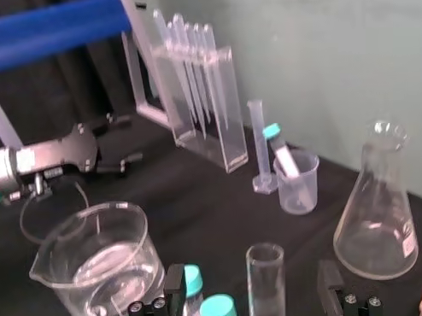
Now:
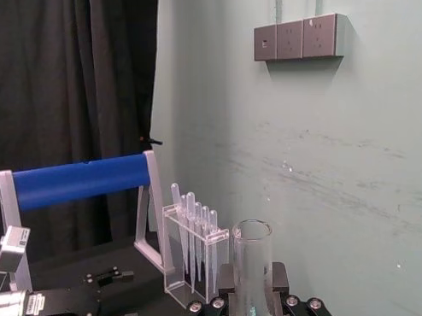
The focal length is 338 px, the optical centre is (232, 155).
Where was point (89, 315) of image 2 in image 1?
[87, 162]
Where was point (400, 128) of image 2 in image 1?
out of view
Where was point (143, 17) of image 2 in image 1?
out of view
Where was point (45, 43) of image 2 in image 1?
out of view
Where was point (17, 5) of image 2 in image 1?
out of view
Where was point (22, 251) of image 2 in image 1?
out of view
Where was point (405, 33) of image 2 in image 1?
out of view
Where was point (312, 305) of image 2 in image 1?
on the gripper
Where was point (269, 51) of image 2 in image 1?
out of view
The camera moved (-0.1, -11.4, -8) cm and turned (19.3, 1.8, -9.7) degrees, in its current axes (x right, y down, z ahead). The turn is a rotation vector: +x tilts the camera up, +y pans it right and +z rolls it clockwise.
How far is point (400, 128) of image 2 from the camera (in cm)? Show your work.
Same point in image 1: out of view, so can't triangulate
Depth ≈ 66.3 cm
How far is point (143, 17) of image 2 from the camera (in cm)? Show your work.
Same point in image 1: out of view, so can't triangulate
Depth ≈ 117.6 cm
